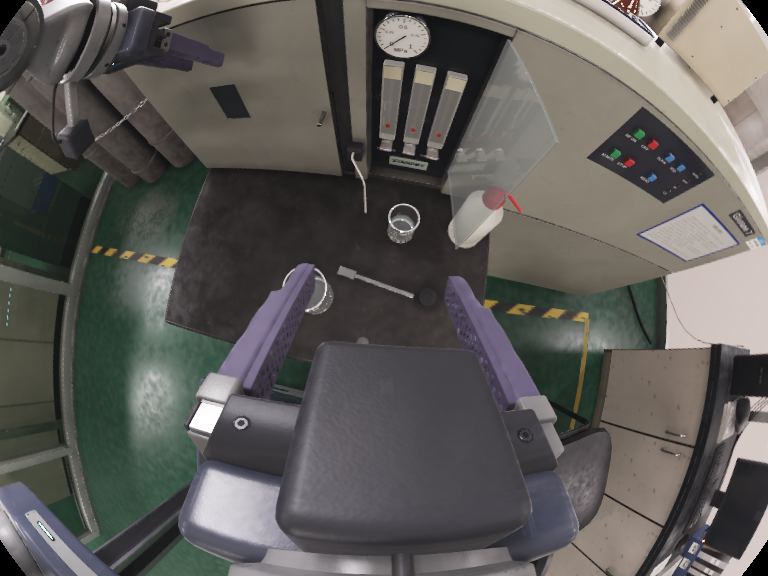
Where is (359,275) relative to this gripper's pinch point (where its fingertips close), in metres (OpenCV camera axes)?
(-0.045, -0.020, 0.362)

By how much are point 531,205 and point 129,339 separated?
1.844 meters

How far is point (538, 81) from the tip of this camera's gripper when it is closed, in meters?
0.319

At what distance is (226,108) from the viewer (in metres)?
0.355

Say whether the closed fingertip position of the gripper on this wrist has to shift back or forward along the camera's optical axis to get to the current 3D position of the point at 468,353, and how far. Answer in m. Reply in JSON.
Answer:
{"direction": "back", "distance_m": 0.119}

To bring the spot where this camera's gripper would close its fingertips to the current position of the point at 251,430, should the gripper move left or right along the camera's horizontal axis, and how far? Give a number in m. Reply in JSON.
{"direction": "left", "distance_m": 0.028}

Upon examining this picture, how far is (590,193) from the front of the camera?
412mm

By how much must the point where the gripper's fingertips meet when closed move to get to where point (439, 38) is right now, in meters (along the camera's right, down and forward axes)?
(0.071, -0.306, 0.071)

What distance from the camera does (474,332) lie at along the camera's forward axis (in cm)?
11.7

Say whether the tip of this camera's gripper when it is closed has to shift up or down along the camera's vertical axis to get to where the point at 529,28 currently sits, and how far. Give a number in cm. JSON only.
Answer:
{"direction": "up", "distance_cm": 26.3}

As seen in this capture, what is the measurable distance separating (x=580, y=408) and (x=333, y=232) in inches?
57.13

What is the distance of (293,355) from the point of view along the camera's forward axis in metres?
0.505

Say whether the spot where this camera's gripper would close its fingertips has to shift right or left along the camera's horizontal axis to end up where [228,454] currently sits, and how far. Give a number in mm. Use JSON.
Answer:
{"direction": "left", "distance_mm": 31}

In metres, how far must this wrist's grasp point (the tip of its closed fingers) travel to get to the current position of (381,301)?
0.362

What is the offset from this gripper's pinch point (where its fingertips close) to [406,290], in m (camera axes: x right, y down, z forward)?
(0.045, 0.008, 0.367)

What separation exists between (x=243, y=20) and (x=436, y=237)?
50.9 cm

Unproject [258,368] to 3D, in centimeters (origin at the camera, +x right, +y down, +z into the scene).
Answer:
(-4.1, 2.6, 8.2)

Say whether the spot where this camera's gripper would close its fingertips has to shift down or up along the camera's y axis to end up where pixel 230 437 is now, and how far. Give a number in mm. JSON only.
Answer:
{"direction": "down", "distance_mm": 36}

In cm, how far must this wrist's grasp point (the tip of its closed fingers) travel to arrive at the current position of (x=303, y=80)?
33.6

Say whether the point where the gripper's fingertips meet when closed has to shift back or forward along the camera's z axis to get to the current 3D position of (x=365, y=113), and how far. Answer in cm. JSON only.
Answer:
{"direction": "forward", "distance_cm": 19.6}
